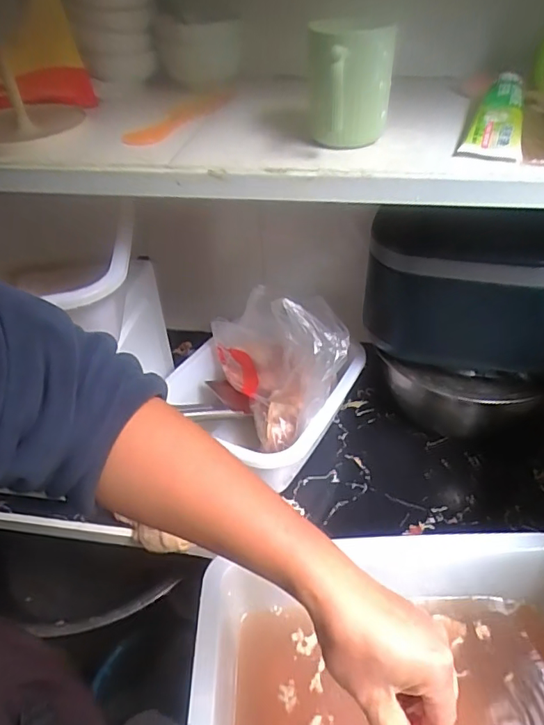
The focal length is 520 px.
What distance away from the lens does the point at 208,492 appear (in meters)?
0.356

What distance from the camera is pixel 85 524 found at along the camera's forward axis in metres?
0.733

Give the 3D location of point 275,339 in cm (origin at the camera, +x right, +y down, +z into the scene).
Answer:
(0.5, -3.3, 76.5)

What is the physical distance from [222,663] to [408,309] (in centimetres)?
43.6

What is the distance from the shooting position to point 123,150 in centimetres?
48.8

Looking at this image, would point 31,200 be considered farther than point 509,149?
Yes

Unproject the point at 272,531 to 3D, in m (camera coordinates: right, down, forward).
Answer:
(0.000, 0.113, 0.349)

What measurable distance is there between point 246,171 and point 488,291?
1.020 ft

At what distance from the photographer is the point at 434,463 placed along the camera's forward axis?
0.771 meters

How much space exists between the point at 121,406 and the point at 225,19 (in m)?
0.320

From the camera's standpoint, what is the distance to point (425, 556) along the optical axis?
0.537 metres

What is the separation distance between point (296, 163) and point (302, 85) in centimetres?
9.4

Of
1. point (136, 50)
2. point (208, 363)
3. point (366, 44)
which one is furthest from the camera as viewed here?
point (208, 363)

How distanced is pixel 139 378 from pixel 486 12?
1.252ft

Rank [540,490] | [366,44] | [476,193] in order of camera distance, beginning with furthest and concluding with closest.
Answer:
[540,490]
[476,193]
[366,44]

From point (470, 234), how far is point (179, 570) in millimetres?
633

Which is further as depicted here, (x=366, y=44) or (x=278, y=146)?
(x=278, y=146)

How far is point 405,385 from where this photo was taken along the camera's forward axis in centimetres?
77.5

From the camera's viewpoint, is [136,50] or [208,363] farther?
[208,363]

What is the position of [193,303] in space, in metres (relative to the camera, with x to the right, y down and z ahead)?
(-0.133, -0.100, 0.877)

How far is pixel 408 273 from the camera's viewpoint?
60.6cm

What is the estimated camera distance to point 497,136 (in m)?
0.430

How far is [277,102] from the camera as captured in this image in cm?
52.4
